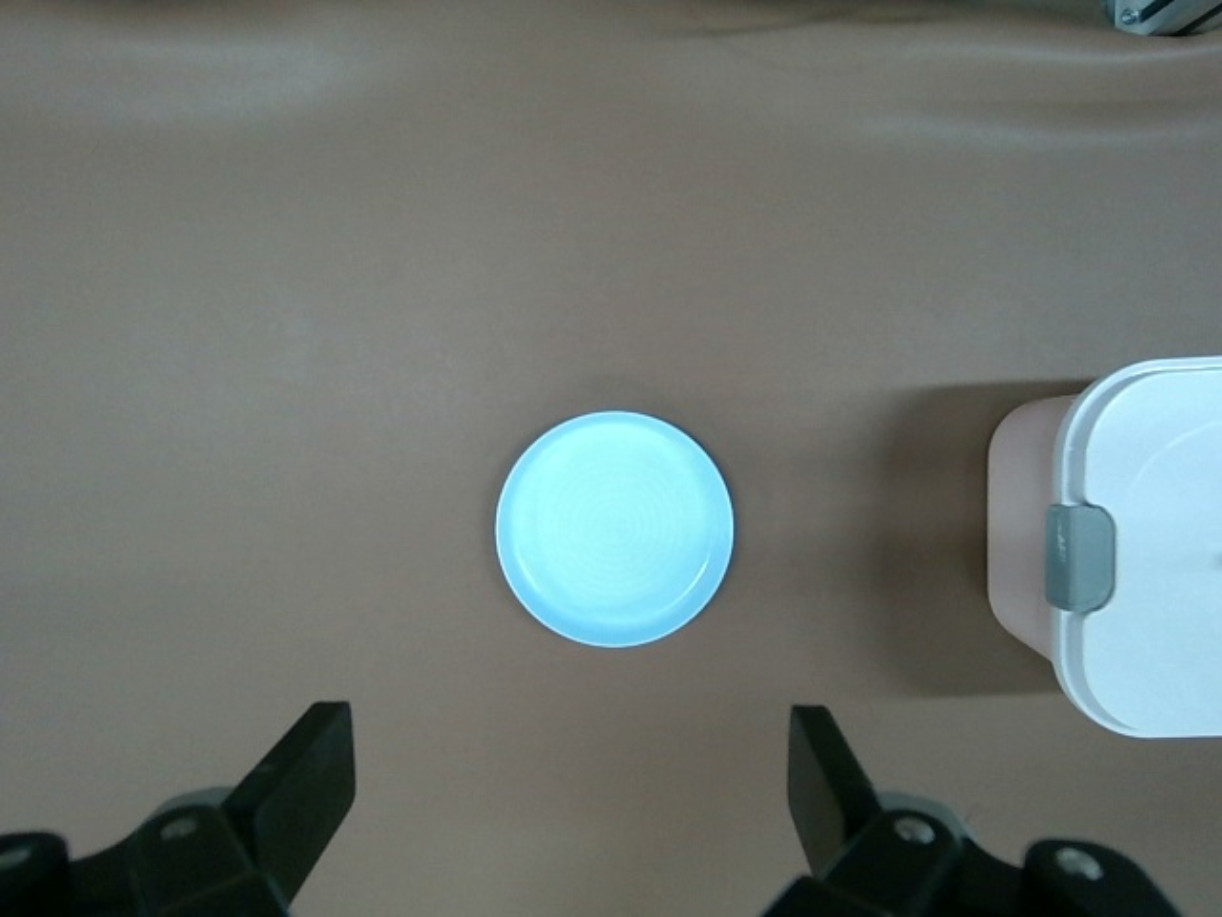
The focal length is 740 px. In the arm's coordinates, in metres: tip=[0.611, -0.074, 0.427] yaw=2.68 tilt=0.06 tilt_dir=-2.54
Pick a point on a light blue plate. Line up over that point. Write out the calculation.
Light blue plate: pixel (613, 514)
Going straight down, the gripper lands at: (590, 524)
Offset right in the picture: about 0.019 m
Offset up in the picture: about 0.007 m
Picture right, in the arm's axes = (cos(yaw), sin(yaw)) = (cos(2.68), sin(2.68)) = (-0.895, 0.445)
Picture up, in the arm's axes = (-sin(yaw), cos(yaw)) = (-0.445, -0.895)
Move = offset right * picture right + offset up * picture up = 0.019 * (-0.895, 0.445) + 0.007 * (-0.445, -0.895) = (-0.020, 0.002) m
Target = tip + move = (0.611, -0.074) + (-0.020, 0.002) = (0.591, -0.072) m
Distance to move = sqrt((-0.020)^2 + 0.002^2) = 0.02010 m
Lined up before moving (within 0.02 m)? 0.02010 >= 0.02, so no
